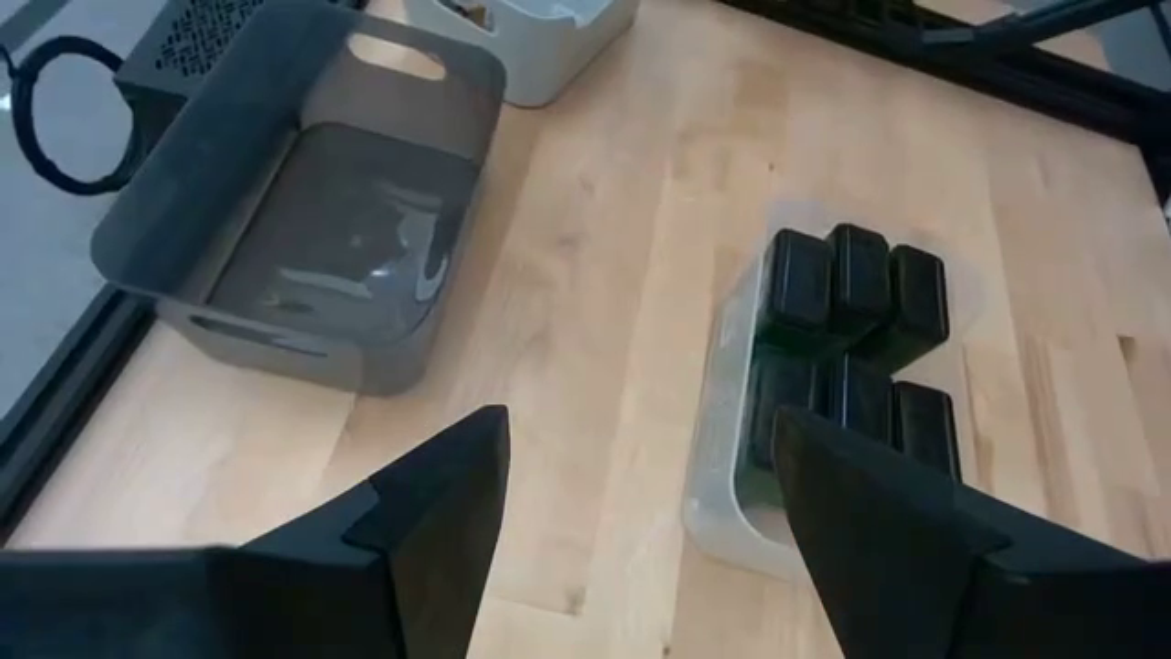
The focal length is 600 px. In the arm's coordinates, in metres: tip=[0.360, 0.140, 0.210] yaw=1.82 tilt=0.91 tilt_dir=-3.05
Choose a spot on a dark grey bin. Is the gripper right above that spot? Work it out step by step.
Dark grey bin: pixel (282, 227)
Where the gripper would land: (527, 597)
Gap right in the picture ≈ -0.158 m
Gap up in the picture ≈ 0.195 m
Picture right, in the arm's axes = (cos(yaw), sin(yaw)) = (cos(1.82), sin(1.82)) = (-0.247, 0.969)
Picture up, in the arm's axes = (-sin(yaw), cos(yaw)) = (-0.969, -0.247)
Move = gap right × picture right + gap up × picture up = -0.158 × (-0.247, 0.969) + 0.195 × (-0.969, -0.247) = (-0.150, -0.201) m
Goal = tip + move = (0.360, 0.140) + (-0.150, -0.201) = (0.210, -0.061) m
Distance to move = √((-0.150)² + (-0.201)²) = 0.251 m
Lined up (within 0.02 m)? 0.251 ≥ 0.02, so no
